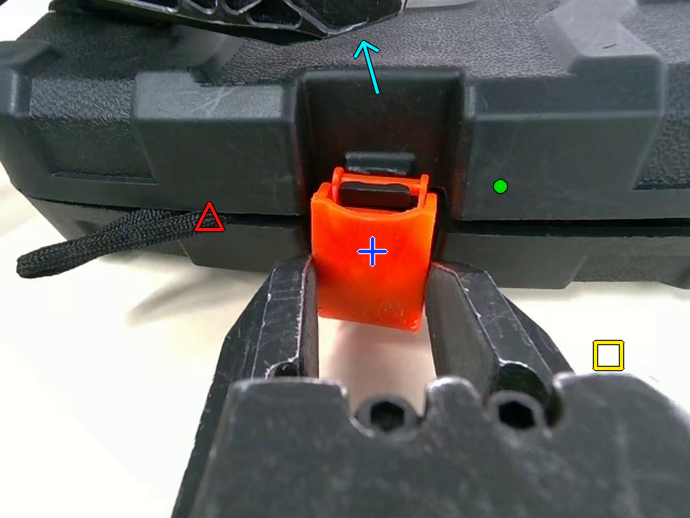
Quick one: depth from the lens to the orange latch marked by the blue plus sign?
9.5 cm
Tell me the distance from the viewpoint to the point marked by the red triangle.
10.8 cm
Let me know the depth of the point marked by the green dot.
9.1 cm
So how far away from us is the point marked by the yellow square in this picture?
11.1 cm
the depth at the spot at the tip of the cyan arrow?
9.9 cm
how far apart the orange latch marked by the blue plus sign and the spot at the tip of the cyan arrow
4.9 cm
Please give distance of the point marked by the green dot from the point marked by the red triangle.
7.0 cm
